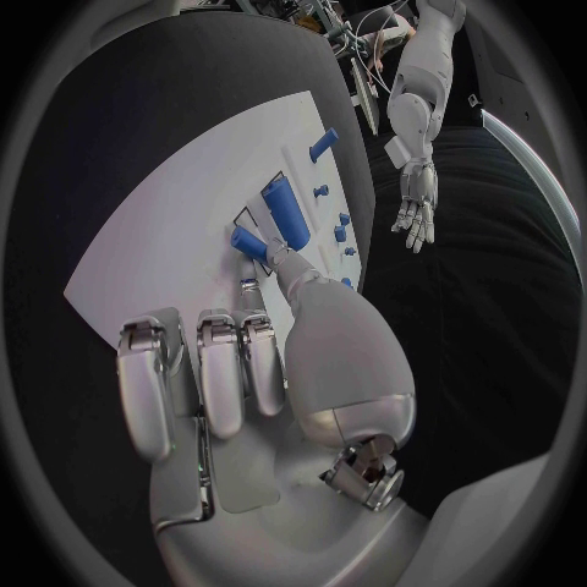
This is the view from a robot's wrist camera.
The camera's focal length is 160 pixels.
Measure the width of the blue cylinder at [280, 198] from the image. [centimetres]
I'd put it at 2.6cm.
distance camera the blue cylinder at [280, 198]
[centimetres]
It's roughly 14.1cm from the lens.
